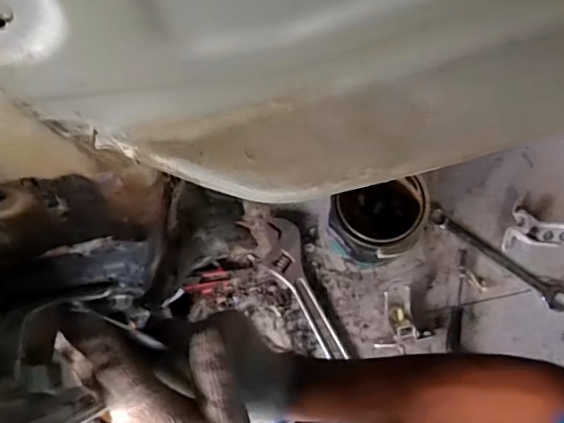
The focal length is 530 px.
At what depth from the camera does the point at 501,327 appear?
0.93m

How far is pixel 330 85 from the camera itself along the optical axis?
0.485 feet

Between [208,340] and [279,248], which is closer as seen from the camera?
[208,340]

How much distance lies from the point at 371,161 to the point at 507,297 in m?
0.90

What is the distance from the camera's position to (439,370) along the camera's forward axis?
0.44 m

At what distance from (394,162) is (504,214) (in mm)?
941

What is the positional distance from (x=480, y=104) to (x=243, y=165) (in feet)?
0.22

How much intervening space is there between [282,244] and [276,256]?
0.02 metres

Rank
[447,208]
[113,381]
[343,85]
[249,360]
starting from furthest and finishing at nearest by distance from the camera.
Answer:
[447,208] > [249,360] > [113,381] > [343,85]

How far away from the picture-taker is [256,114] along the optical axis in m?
0.15

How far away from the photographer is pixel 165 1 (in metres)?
0.12

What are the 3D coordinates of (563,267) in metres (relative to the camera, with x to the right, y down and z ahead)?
(0.520, 0.104, 0.959)

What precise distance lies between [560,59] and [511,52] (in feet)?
0.04

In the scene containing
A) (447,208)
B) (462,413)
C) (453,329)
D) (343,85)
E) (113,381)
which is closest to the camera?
(343,85)

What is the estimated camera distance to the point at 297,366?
47.5 cm

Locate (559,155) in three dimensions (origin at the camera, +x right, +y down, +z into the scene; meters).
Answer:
(0.523, -0.106, 0.986)

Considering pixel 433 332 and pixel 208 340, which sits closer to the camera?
pixel 208 340

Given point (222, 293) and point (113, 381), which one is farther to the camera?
point (222, 293)

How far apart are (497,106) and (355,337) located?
832 millimetres

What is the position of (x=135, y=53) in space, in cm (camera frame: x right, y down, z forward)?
(-3.3, -3.6, 12.6)

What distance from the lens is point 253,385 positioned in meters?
0.44

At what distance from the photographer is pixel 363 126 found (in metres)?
0.14

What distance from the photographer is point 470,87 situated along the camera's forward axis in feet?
0.46
